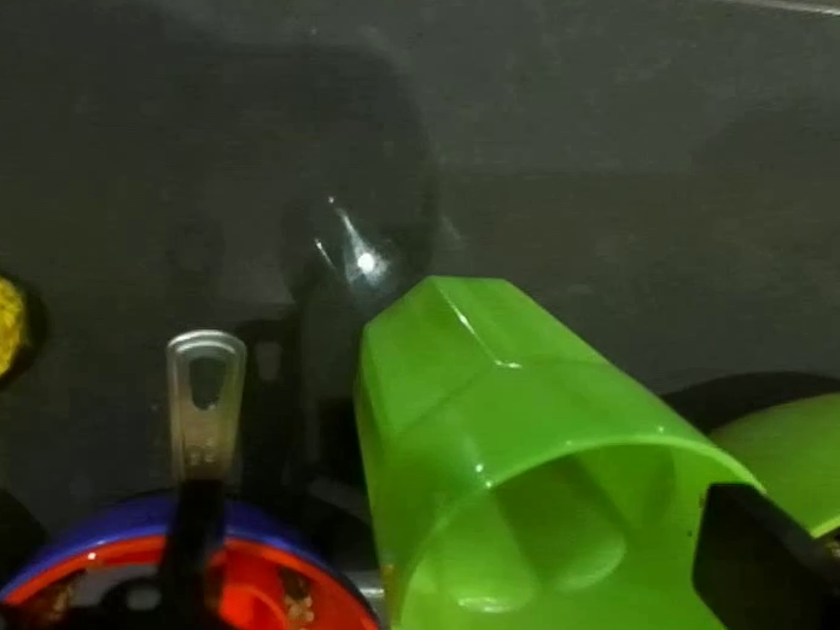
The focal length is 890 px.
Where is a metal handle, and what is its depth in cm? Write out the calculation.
Location: (206, 350)
Opposite edges: (169, 407), (239, 407)
Apparent span = 239 − 169 = 70 px
Actual span ≈ 1.8 cm
Depth = focal length × actual span / apparent span = 890 × 1.8 / 70 = 22.9 cm
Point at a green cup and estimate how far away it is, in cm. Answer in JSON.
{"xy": [544, 519], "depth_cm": 26.0}
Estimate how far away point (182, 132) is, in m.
0.243
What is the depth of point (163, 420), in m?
0.288
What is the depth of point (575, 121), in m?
0.254
